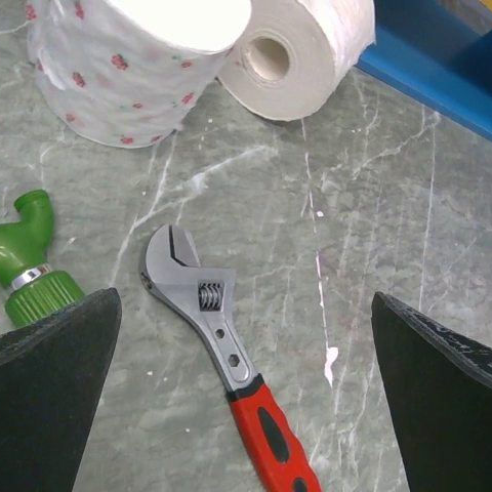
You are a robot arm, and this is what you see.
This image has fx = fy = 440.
Input: If this photo were rotated 90 degrees clockwise, would the green fitting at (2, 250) be above or below the orange handle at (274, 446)?
Output: Above.
Input: Someone sees this photo directly on a screen. Which half, right or left, should they look at to find the green fitting?
Output: Left.
Input: In a Cartesian frame with y pointing up over the image, would subtracting the y of the green fitting from the y of the orange handle give a positive or negative number?
Output: Negative.
